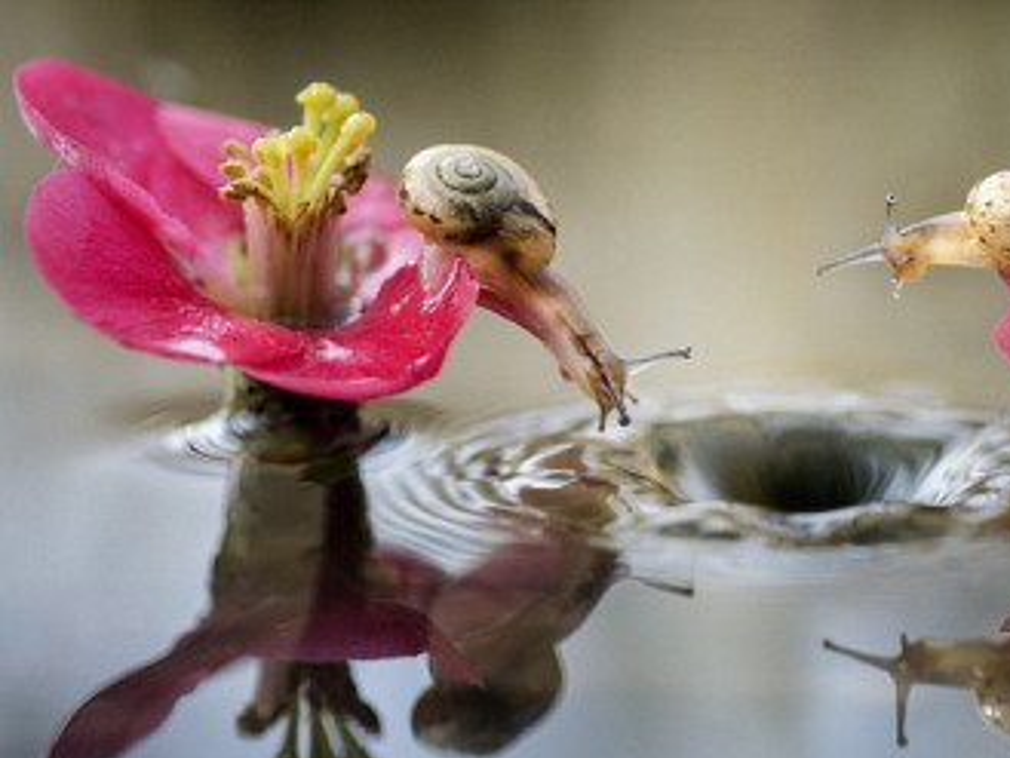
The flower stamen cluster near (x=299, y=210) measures 0.9 cm across.
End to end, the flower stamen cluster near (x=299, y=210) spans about 1.8 cm.
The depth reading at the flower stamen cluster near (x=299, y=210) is 25.0 cm.
